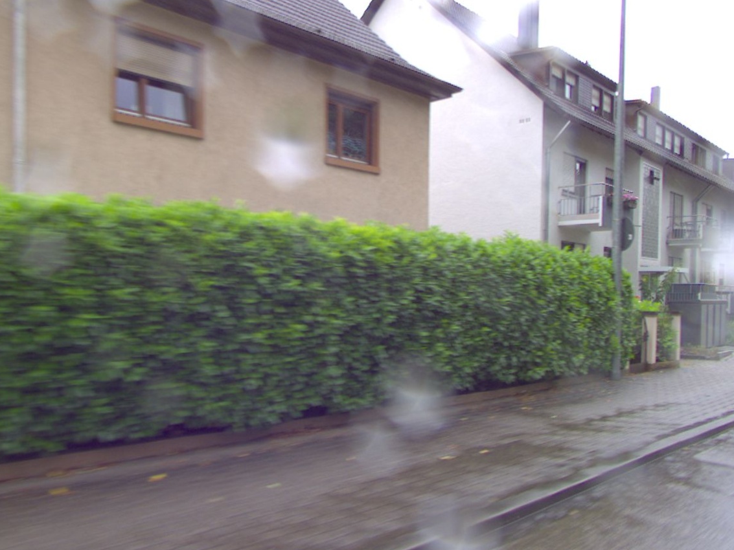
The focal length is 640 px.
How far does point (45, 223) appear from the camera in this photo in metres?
4.54

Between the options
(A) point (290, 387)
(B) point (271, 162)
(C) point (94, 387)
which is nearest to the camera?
(C) point (94, 387)

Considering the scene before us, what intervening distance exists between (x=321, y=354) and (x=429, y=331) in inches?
73.0

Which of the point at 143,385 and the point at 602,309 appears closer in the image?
the point at 143,385

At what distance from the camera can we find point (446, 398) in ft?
28.0

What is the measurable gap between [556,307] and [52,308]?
7689 mm

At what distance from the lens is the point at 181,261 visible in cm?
532

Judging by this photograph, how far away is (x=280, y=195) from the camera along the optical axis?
40.8ft

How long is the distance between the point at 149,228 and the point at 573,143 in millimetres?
19690

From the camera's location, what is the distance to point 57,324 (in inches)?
175

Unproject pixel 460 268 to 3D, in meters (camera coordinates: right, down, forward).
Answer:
(1.14, -0.08, 8.49)

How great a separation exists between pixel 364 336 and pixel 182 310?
233cm

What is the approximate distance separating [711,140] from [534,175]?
20.1m

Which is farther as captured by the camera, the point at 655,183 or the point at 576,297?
the point at 655,183

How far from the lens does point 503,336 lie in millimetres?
9130

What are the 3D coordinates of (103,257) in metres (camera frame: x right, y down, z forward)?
(-2.05, -0.14, 4.78)

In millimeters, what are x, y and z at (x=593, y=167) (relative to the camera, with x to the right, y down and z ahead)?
(7596, -3538, 23882)

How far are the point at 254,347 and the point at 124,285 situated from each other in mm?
1407

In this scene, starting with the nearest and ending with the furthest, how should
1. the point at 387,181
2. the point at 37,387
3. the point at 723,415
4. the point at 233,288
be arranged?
the point at 37,387 → the point at 233,288 → the point at 723,415 → the point at 387,181

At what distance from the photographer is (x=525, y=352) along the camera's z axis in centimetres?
958

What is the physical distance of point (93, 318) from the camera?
4660mm

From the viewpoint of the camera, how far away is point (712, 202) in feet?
118

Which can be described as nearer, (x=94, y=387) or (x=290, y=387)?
(x=94, y=387)
